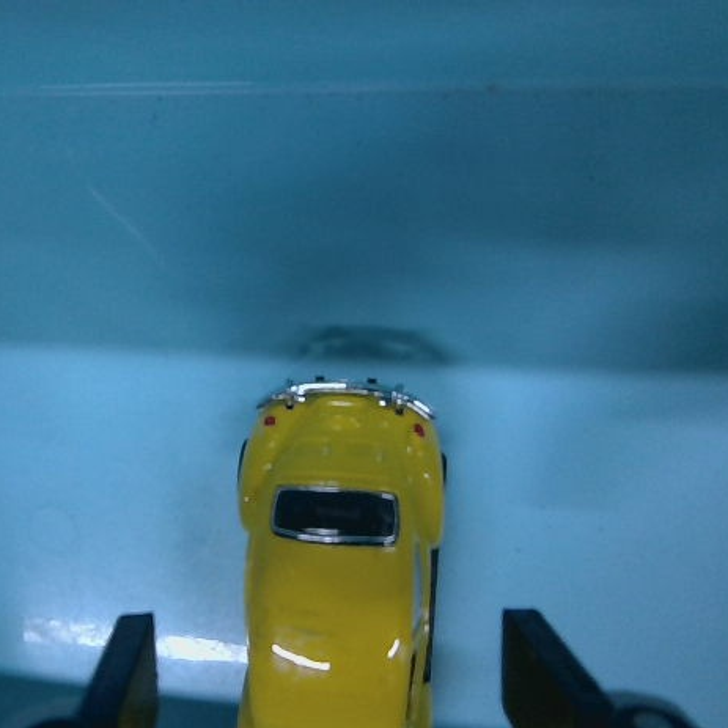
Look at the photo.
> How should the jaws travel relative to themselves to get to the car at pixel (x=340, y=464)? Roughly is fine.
right: 0 cm / up: 4 cm / back: 0 cm
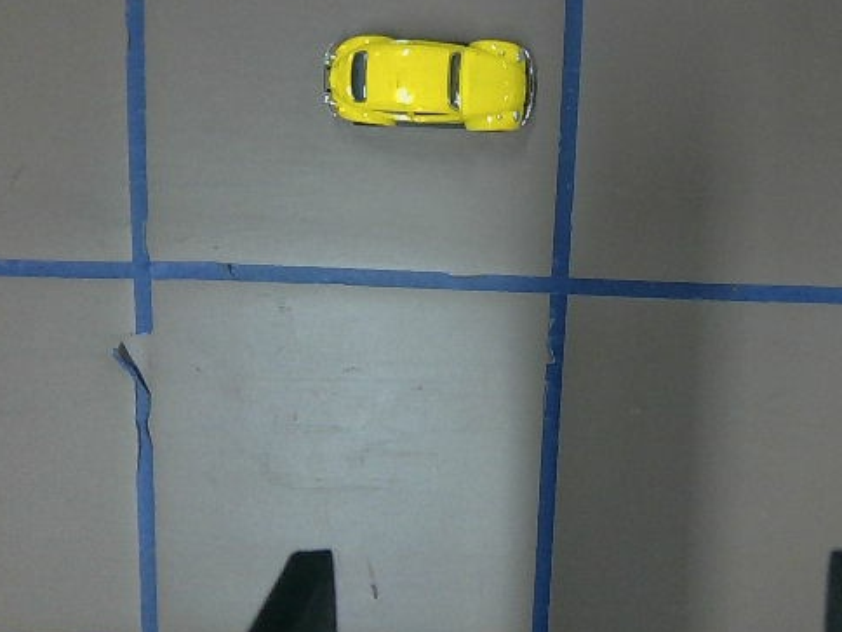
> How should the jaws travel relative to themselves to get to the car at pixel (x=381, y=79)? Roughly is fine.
left: 8 cm / up: 13 cm / forward: 28 cm
